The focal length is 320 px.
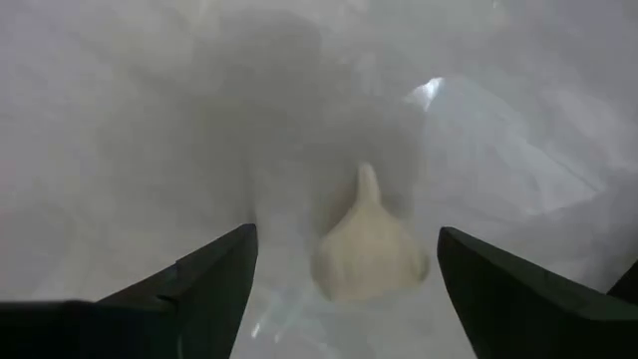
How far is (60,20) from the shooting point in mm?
85

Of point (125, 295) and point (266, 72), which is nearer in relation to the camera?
point (125, 295)

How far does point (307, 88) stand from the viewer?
100 millimetres

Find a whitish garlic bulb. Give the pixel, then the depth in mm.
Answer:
[369, 250], 95 mm

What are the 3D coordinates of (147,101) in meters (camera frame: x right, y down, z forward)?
(-0.051, -0.024, 0.094)

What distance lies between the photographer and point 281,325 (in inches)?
5.08

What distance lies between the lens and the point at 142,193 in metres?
0.103

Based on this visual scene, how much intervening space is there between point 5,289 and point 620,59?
0.737ft

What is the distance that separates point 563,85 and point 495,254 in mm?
73

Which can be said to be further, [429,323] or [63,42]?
[429,323]

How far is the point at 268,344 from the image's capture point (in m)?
0.131

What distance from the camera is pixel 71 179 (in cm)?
9.8

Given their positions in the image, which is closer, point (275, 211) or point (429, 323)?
point (275, 211)

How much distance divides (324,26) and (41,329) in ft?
0.301

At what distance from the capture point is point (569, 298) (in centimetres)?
6.2

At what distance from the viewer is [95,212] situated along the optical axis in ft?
0.336

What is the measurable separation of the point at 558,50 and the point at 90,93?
149mm

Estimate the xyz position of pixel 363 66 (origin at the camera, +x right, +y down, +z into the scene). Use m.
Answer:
(0.013, -0.036, 0.100)
